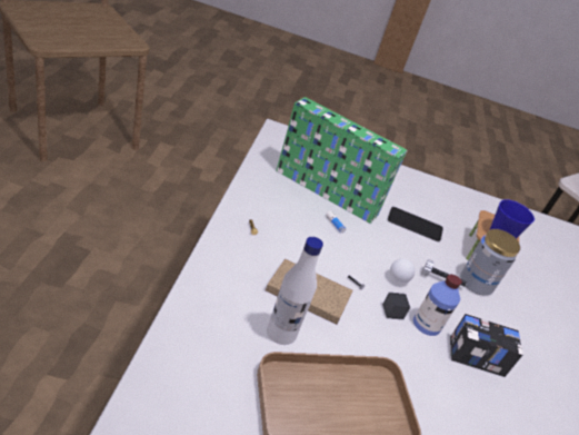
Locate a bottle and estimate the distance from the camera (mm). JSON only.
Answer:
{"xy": [438, 306], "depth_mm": 1109}

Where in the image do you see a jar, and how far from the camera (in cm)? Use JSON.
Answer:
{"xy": [490, 262], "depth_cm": 124.5}

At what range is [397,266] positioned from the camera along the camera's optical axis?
1.24m

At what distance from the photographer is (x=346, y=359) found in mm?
1027

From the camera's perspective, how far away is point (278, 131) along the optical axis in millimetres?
1667

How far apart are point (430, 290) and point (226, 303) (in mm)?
409

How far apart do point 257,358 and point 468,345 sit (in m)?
0.42

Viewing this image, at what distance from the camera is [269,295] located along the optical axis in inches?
44.70

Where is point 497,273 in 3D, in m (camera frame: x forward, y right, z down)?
(1.255, 0.470, 0.125)

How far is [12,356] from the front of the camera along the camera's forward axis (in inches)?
62.52

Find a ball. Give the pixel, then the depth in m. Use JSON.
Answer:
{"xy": [402, 270], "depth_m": 1.229}

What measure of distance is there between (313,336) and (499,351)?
1.197ft

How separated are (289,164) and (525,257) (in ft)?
2.20

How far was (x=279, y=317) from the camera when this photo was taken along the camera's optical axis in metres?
1.01

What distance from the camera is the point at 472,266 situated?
128.4cm

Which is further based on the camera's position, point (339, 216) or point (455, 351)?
point (339, 216)

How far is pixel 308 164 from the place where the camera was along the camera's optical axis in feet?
4.71

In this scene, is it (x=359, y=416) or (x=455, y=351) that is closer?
(x=359, y=416)

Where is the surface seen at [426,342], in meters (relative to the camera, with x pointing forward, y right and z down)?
(1.139, 0.282, 0.256)

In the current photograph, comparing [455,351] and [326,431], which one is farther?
[455,351]

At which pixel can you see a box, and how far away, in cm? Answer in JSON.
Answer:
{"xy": [486, 345], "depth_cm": 107.3}
